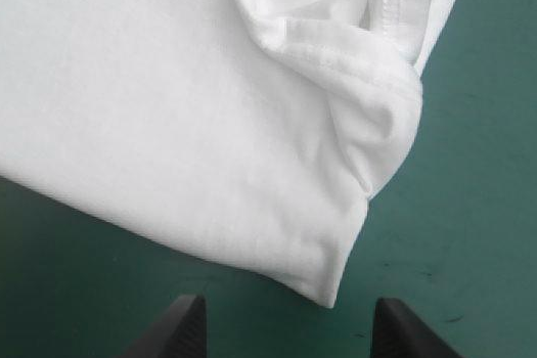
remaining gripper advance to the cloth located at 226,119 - 13.2 cm
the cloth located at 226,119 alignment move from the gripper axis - left by 2.8 cm / up by 2.5 cm
